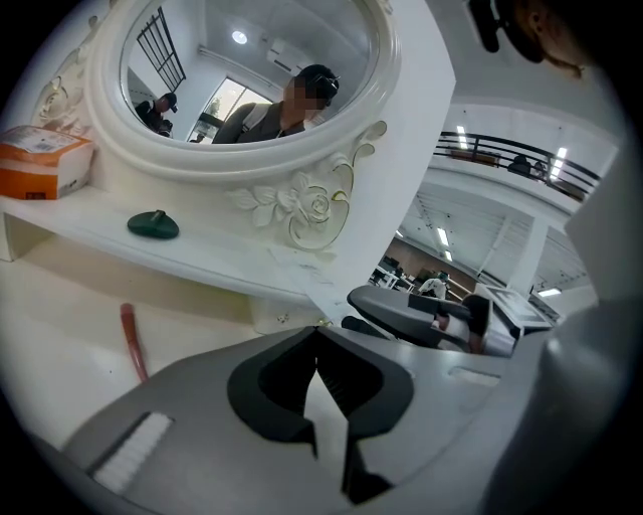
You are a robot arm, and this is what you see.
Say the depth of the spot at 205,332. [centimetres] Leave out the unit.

14.6

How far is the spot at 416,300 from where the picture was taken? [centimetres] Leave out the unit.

10.9

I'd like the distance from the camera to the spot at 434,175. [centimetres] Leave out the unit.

190.1

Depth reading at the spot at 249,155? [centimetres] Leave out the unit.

16.9

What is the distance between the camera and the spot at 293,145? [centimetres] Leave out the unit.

19.1

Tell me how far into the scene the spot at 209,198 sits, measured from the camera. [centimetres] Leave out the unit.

17.9

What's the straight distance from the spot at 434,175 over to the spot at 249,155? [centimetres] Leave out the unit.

287.4

